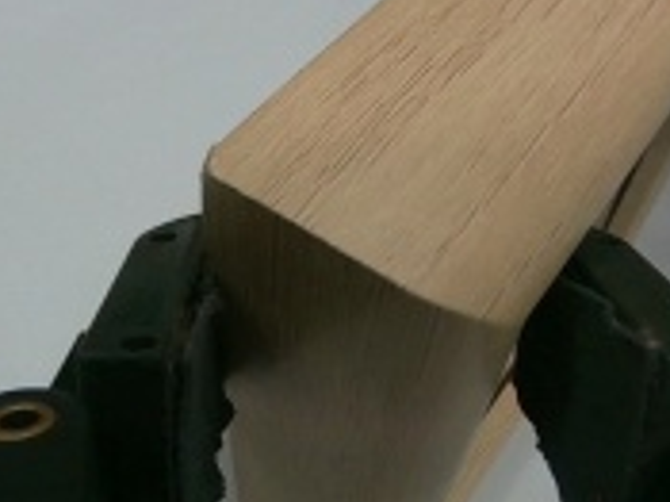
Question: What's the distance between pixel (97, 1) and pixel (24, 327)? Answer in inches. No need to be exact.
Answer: That's roughly 5 in.

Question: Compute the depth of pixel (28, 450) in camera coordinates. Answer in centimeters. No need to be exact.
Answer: 7 cm from the camera.

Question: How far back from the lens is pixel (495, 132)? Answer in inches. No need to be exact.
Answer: I'd say 3 in.

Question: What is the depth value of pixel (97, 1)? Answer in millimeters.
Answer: The depth is 271 mm.

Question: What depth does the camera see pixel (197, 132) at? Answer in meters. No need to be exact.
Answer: That's 0.24 m.

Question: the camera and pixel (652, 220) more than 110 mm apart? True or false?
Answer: True.

